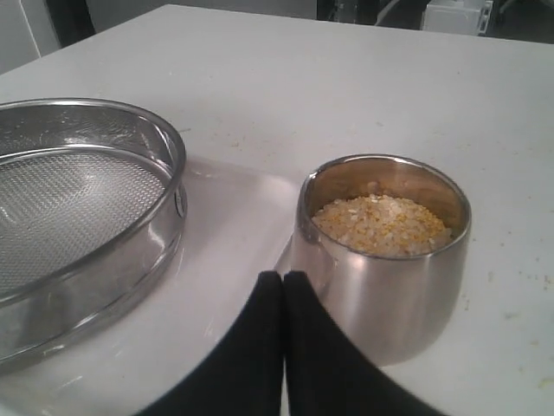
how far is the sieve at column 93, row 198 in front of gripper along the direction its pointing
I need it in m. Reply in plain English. In the gripper's forward direction, the gap from the tips to the sieve at column 93, row 198 measures 0.171 m.
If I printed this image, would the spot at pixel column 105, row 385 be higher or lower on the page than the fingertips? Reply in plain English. In the image, the spot at pixel column 105, row 385 appears lower than the fingertips.
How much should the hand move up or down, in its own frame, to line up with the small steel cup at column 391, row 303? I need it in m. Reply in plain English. In the end effector's frame, the vertical correction needed to align with the small steel cup at column 391, row 303 is 0.026 m down.
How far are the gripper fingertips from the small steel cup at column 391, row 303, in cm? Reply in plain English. The distance from the fingertips to the small steel cup at column 391, row 303 is 6.2 cm.
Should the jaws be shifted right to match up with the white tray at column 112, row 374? No
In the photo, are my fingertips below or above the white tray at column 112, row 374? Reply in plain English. The fingertips appear above the white tray at column 112, row 374 in the photo.
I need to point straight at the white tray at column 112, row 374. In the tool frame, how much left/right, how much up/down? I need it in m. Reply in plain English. In the gripper's own frame, pointing the fingers straight at the white tray at column 112, row 374 calls for a shift of 0.075 m left and 0.075 m down.
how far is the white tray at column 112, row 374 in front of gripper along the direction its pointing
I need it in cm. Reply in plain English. To be level with the white tray at column 112, row 374, the gripper must still advance 5.1 cm.
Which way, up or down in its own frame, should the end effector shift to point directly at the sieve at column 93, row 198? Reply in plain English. To aim directly at the sieve at column 93, row 198, the end effector must shift, in its own frame, down.
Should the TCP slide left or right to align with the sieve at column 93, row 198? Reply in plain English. For alignment with the sieve at column 93, row 198, the direction of travel is left.
